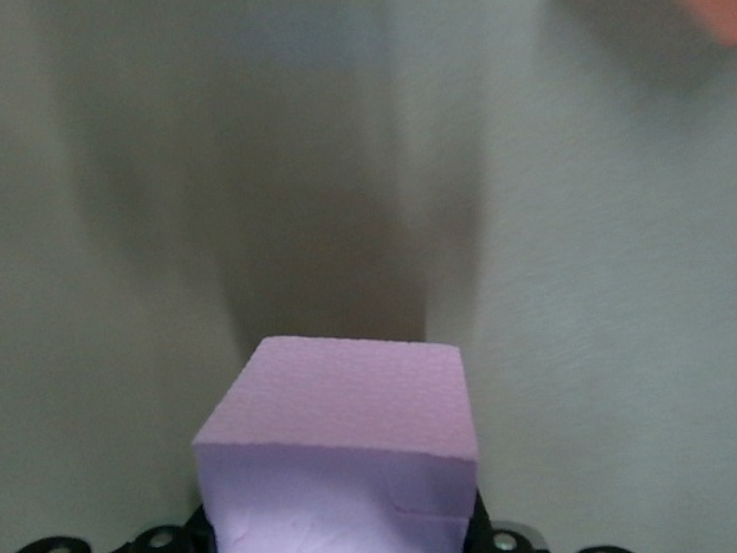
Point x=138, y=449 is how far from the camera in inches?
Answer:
9.1
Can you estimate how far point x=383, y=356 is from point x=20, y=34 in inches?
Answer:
6.6
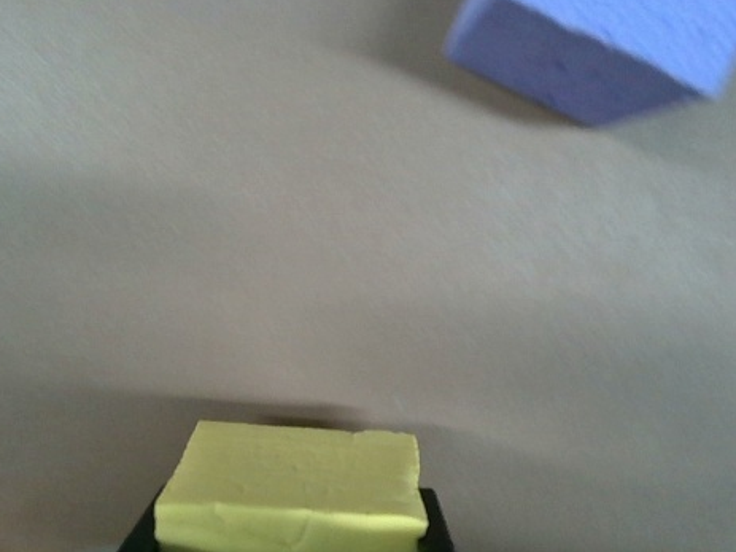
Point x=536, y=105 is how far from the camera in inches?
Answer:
8.2
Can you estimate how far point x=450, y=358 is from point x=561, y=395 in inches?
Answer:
1.7
